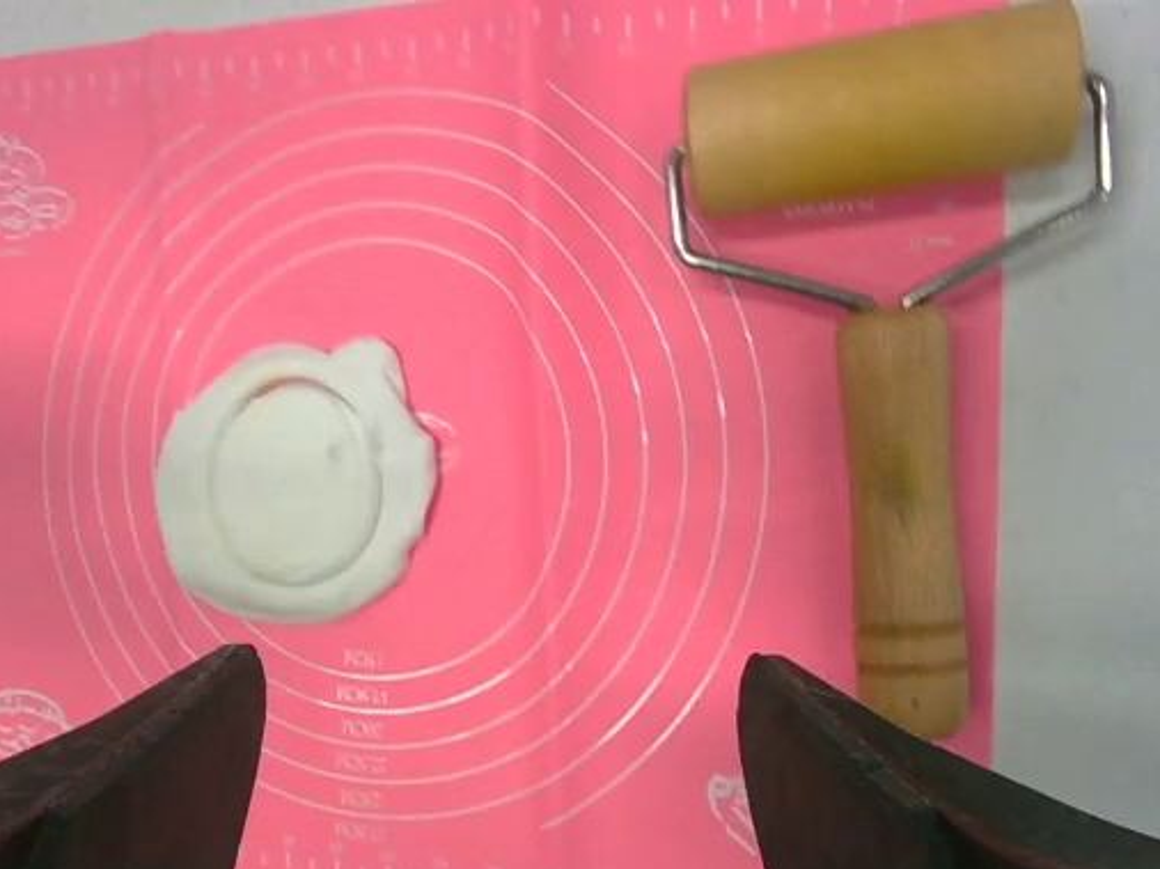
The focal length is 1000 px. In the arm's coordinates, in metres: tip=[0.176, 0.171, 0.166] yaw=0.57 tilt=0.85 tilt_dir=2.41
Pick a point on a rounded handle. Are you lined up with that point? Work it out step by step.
Rounded handle: at (892, 349)
Spot straight below the gripper: (662, 578)
Error right in the image ≈ 0.063 m
Error up in the image ≈ 0.063 m
Image right, in the arm's axes = (cos(yaw), sin(yaw)) = (cos(0.57), sin(0.57)) = (0.842, 0.540)
Image up, in the arm's axes = (-sin(yaw), cos(yaw)) = (-0.540, 0.842)
Move = error right × image right + error up × image up = 0.063 × (0.842, 0.540) + 0.063 × (-0.540, 0.842) = (0.019, 0.087) m
New position = tip + move = (0.176, 0.171) + (0.019, 0.087) = (0.195, 0.258) m
Length of the move = √(0.019² + 0.087²) = 0.089 m
Lined up (within 0.02 m)? 0.089 ≥ 0.02, so no
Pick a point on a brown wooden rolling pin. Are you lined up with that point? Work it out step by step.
Brown wooden rolling pin: at (920, 104)
Spot straight below the gripper: (662, 578)
Error right in the image ≈ 0.068 m
Error up in the image ≈ 0.121 m
Image right, in the arm's axes = (cos(yaw), sin(yaw)) = (cos(0.57), sin(0.57)) = (0.842, 0.540)
Image up, in the arm's axes = (-sin(yaw), cos(yaw)) = (-0.540, 0.842)
Move = error right × image right + error up × image up = 0.068 × (0.842, 0.540) + 0.121 × (-0.540, 0.842) = (-0.008, 0.139) m
New position = tip + move = (0.176, 0.171) + (-0.008, 0.139) = (0.168, 0.310) m
Length of the move = √((-0.008)² + 0.139²) = 0.139 m
Lined up (within 0.02 m)? 0.139 ≥ 0.02, so no
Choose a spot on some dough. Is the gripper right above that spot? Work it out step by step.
Dough: at (299, 452)
Spot straight below the gripper: (662, 578)
Error right in the image ≈ -0.120 m
Error up in the image ≈ 0.039 m
Image right, in the arm's axes = (cos(yaw), sin(yaw)) = (cos(0.57), sin(0.57)) = (0.842, 0.540)
Image up, in the arm's axes = (-sin(yaw), cos(yaw)) = (-0.540, 0.842)
Move = error right × image right + error up × image up = -0.120 × (0.842, 0.540) + 0.039 × (-0.540, 0.842) = (-0.122, -0.032) m
New position = tip + move = (0.176, 0.171) + (-0.122, -0.032) = (0.054, 0.139) m
Length of the move = √((-0.122)² + (-0.032)²) = 0.126 m
Lined up (within 0.02 m)? 0.126 ≥ 0.02, so no
